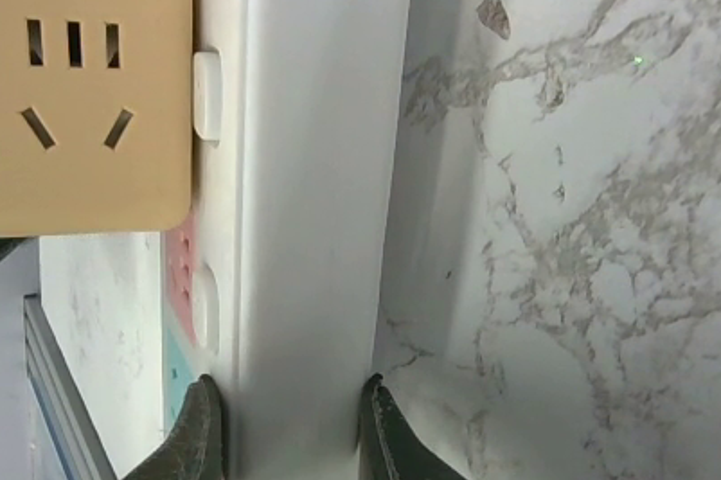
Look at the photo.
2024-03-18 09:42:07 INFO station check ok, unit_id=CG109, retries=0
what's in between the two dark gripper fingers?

a long white object

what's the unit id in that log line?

the unit id is CG109.

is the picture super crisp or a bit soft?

it's a bit soft and grainy, though you can still make out the main shapes.

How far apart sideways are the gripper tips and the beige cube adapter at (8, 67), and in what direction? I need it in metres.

0.048 metres left

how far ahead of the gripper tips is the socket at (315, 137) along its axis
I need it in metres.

Approx. 0.014 metres

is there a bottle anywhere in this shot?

no, there's no bottle in view.

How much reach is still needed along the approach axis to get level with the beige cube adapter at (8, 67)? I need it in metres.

Approx. 0.024 metres

